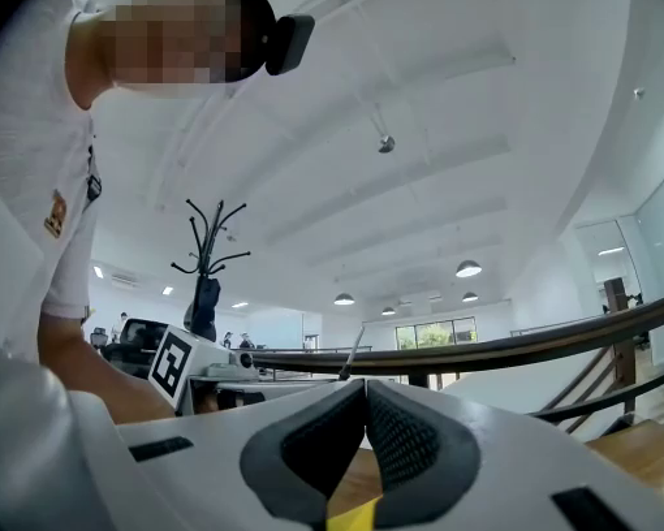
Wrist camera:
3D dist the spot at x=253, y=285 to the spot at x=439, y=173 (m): 6.2
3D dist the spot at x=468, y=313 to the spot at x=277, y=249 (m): 6.7
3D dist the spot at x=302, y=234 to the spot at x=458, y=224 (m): 3.7
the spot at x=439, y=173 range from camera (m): 3.0
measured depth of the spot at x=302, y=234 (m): 4.8
